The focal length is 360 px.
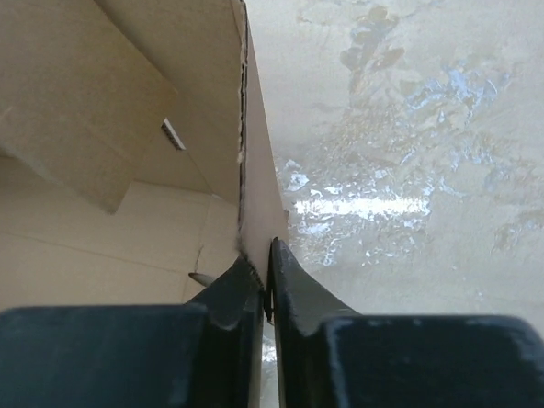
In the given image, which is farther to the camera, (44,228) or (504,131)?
(44,228)

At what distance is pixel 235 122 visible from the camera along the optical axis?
153mm

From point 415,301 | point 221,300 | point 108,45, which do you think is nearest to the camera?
point 221,300

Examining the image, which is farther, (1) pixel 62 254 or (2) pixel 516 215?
(1) pixel 62 254

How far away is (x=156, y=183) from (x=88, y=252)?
7.6 centimetres

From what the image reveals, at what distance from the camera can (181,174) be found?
24.4cm

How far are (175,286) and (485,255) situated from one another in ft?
0.74

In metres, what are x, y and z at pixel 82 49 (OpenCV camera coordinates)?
(-0.057, -0.047, 0.108)

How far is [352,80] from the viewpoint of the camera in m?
0.28

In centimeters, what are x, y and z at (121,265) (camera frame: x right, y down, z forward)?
(-11.5, 4.7, 27.5)

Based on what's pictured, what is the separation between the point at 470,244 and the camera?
0.842 feet

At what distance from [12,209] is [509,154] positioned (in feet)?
1.27

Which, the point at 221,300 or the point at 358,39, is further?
the point at 358,39

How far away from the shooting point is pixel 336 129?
276mm

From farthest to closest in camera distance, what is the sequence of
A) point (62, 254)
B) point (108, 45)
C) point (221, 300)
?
point (62, 254)
point (108, 45)
point (221, 300)

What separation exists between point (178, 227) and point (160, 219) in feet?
0.05

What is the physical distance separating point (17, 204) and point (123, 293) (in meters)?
0.12

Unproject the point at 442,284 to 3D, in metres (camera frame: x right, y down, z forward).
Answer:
(0.121, 0.057, 0.255)

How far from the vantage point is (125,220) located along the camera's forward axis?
28.0 centimetres

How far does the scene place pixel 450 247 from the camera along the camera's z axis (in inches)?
10.15

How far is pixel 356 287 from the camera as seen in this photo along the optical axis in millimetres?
261

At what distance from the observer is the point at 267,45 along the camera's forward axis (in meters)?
0.29
